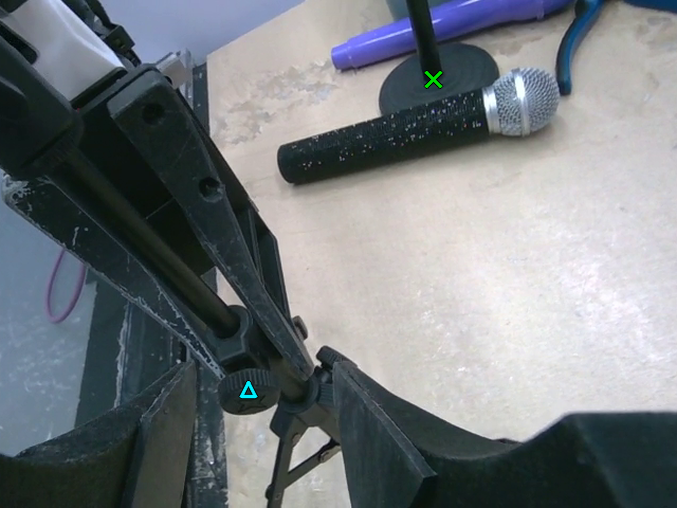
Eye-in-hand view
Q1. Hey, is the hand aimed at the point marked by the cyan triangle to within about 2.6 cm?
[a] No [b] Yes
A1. [b]

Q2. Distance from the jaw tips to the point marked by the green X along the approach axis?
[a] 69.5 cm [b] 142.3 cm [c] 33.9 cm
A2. [c]

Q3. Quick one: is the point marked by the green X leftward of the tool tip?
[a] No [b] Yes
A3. [a]

